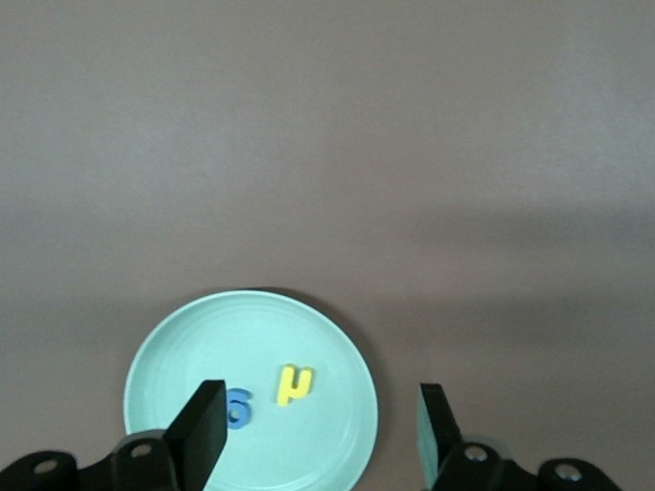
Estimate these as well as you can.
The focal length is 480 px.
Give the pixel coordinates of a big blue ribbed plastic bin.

No big blue ribbed plastic bin in this image

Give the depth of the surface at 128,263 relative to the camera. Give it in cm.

39.6 centimeters

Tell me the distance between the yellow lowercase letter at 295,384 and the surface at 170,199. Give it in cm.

18.0 centimeters

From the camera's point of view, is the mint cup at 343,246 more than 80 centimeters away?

Mint cup not found

